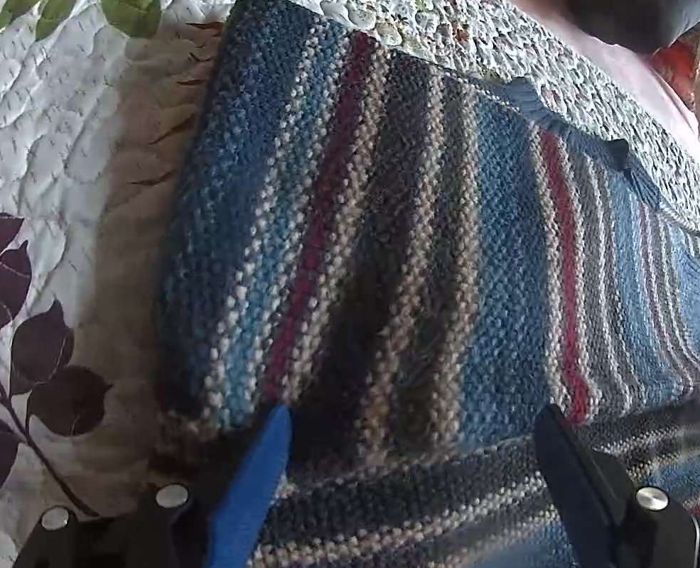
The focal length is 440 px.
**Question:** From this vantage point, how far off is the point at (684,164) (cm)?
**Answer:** About 41.6 cm

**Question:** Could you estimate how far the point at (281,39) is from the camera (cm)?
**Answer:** About 14.4 cm

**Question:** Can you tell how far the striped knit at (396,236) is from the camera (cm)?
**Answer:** About 13.9 cm

